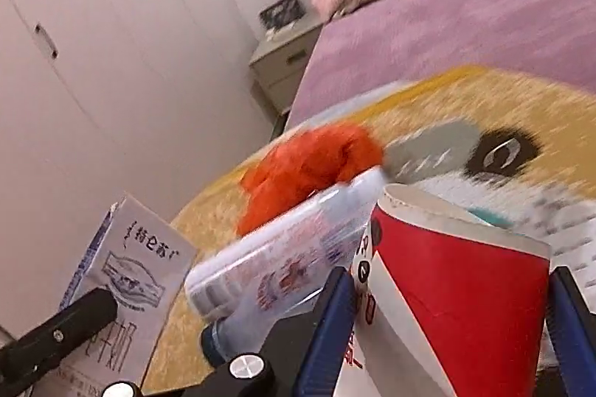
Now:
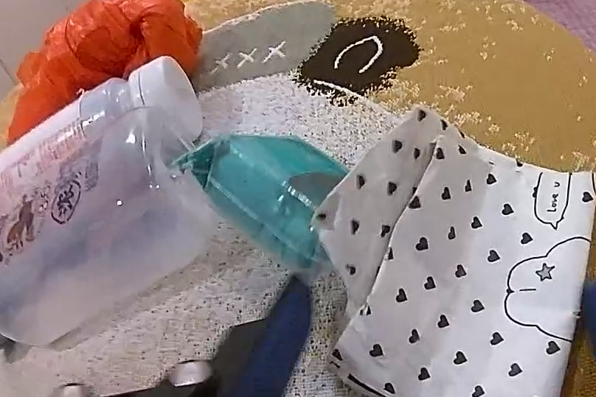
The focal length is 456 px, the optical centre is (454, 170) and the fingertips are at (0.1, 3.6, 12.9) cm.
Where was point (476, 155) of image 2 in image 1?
[584, 203]
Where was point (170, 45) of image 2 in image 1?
[372, 160]
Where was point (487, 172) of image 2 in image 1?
[591, 212]
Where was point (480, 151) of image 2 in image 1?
[586, 201]
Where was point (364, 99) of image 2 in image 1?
[512, 181]
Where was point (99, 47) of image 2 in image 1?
[318, 164]
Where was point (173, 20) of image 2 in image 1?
[371, 143]
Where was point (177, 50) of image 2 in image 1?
[376, 163]
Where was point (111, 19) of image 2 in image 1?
[325, 145]
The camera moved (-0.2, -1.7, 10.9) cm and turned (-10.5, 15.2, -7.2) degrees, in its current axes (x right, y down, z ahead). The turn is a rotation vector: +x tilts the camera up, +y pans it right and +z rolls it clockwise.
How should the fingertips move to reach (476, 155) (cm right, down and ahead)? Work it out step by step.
Same point in image 1: (584, 203)
Lens distortion: too large to triangulate
Depth by eye ≈ 13.9 cm
Right of the camera = (x - centre x) * depth / focal length = (476 - 454) * 13.9 / 456 = 0.7 cm
Down from the camera = (y - centre y) * depth / focal length = (155 - 170) * 13.9 / 456 = -0.5 cm
Offset = (right, down, depth) - fingertips = (0.7, -0.5, 13.9) - (0.1, 3.6, 12.9) = (0.6, -4.1, 1.0) cm
Would closing now pinch that exact spot? no
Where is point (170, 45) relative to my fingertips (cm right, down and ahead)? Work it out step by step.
Same point in image 1: (372, 160)
Lens distortion: too large to triangulate
Depth by eye ≈ 17.7 cm
Right of the camera ≈ -13.2 cm
Down from the camera ≈ -5.8 cm
Offset = (right, down, depth) - fingertips = (-13.2, -5.8, 17.7) - (0.1, 3.6, 12.9) = (-13.3, -9.4, 4.8) cm
Would closing now pinch that exact spot? no
